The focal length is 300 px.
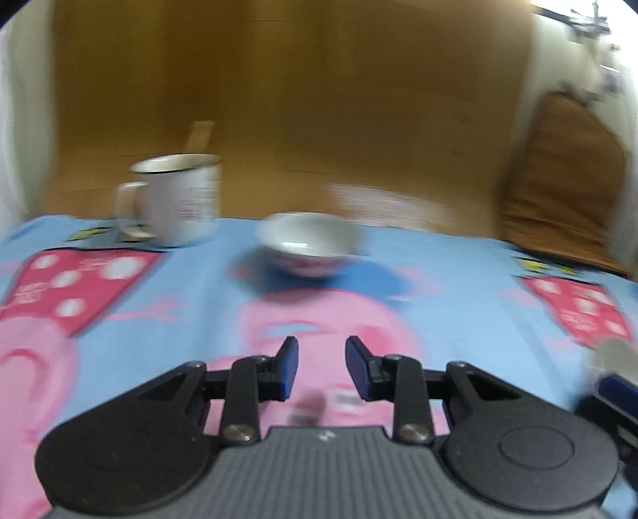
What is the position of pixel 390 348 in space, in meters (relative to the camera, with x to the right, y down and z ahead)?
(0.046, 0.054, 0.206)

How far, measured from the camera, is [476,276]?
305 millimetres

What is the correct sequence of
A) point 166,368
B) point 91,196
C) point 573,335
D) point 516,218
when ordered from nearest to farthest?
point 166,368 → point 573,335 → point 91,196 → point 516,218

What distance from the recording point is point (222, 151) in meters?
0.371

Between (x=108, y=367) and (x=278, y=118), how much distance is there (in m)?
0.346

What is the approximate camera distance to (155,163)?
28.9cm

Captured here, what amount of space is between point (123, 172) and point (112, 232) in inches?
4.50

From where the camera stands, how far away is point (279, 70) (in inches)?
12.41

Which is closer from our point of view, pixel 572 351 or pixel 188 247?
pixel 572 351

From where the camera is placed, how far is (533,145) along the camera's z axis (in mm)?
363

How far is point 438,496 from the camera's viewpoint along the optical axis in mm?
40

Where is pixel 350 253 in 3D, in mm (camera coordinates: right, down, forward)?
(21, -18, 256)

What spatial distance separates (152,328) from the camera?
0.191m

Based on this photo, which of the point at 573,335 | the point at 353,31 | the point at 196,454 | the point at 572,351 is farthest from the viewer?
the point at 353,31

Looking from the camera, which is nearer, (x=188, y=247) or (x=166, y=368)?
(x=166, y=368)

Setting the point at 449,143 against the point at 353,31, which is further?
the point at 449,143

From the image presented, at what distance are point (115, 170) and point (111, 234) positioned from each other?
0.427ft

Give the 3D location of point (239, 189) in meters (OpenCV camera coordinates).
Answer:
(-0.118, -0.113, 0.378)

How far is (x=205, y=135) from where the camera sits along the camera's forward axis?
0.356m

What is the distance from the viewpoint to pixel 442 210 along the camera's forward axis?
429 millimetres

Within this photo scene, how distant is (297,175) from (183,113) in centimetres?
18.9

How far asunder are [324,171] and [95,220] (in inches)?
13.36

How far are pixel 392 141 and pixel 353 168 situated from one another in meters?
0.068
